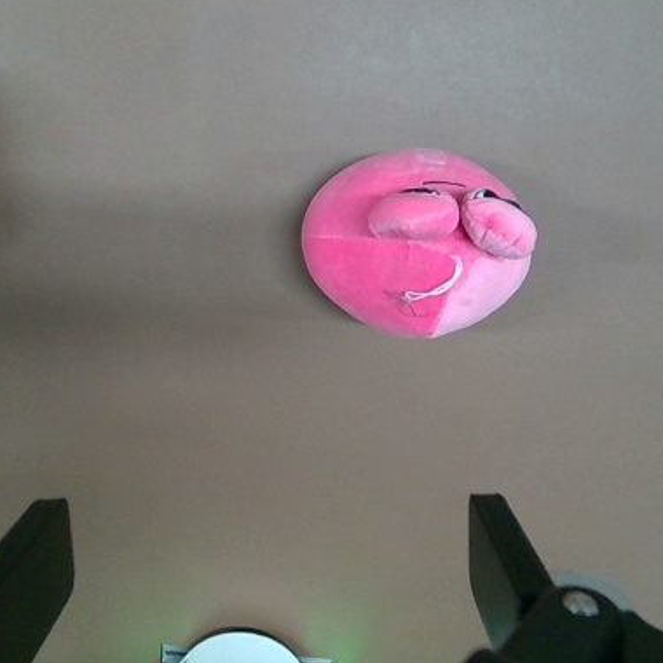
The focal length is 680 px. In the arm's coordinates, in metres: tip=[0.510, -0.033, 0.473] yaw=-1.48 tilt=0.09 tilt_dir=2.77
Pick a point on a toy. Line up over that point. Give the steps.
Toy: pixel (417, 241)
Where the gripper would land: (316, 243)
Offset right in the image ≈ 0.073 m
Offset up in the image ≈ 0.011 m
Image right, in the arm's axes = (cos(yaw), sin(yaw)) = (cos(-1.48), sin(-1.48)) = (0.091, -0.996)
Image up, in the arm's axes = (-sin(yaw), cos(yaw)) = (0.996, 0.091)
Move = offset right · image right + offset up · image up = 0.073 · (0.091, -0.996) + 0.011 · (0.996, 0.091) = (0.018, -0.072) m
Goal = tip + move = (0.510, -0.033) + (0.018, -0.072) = (0.528, -0.105) m
Distance to move = √(0.018² + (-0.072)²) = 0.074 m
Lined up before moving (within 0.02 m)? 0.074 ≥ 0.02, so no
